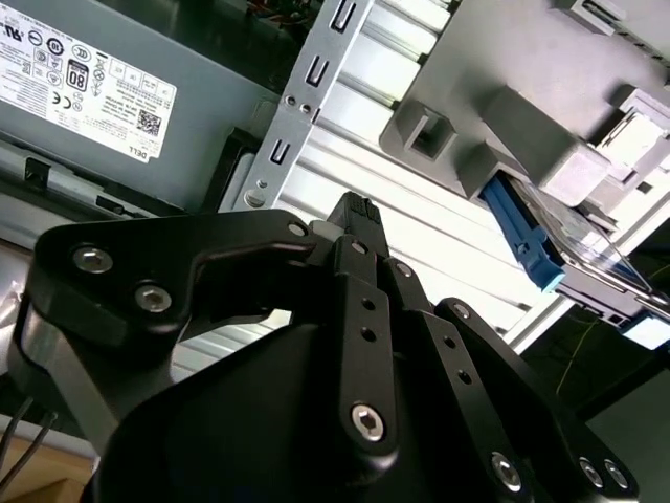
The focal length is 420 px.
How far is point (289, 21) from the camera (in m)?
0.289
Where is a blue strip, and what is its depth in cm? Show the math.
Pixel: (525, 238)
Edge pixels: (507, 243), (537, 226)
Apparent span = √((537 - 507)² + (243 - 226)²) = 34 px
Actual span ≈ 2.2 cm
Depth = focal length × actual span / apparent span = 420 × 2.2 / 34 = 27.2 cm
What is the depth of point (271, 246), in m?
0.102
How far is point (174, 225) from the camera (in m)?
0.091
